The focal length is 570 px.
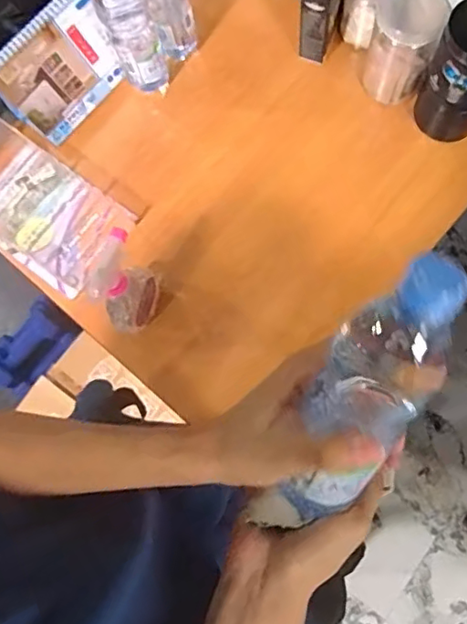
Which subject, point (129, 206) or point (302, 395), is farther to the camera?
point (129, 206)

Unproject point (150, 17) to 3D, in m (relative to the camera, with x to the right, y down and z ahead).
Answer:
(-0.114, -0.421, 0.828)

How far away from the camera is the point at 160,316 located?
0.851m

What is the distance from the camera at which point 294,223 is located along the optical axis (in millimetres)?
873

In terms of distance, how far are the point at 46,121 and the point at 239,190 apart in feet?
0.984

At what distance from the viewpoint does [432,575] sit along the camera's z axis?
1.508 m

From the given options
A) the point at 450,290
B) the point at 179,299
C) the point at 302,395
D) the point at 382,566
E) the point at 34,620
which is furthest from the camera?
the point at 382,566

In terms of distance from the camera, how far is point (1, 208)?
902mm

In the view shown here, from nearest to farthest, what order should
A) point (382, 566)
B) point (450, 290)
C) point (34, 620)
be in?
point (450, 290), point (34, 620), point (382, 566)

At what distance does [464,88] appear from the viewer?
71.9 centimetres

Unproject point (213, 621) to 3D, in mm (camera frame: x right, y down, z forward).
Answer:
(-11, 202, 389)

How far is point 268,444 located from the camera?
36.7cm

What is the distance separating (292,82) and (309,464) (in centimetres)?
72.6

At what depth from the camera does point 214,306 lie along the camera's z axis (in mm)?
854

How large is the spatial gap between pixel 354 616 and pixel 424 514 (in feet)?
1.057

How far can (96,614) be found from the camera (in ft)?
1.163

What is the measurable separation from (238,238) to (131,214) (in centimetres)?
16.3

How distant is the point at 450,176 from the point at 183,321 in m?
0.468

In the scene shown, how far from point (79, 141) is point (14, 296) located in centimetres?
96.0

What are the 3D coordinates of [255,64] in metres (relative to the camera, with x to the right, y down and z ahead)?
(0.039, -0.400, 0.914)

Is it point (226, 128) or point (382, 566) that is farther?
point (382, 566)

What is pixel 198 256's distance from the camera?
872mm

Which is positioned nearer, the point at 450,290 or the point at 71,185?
the point at 450,290
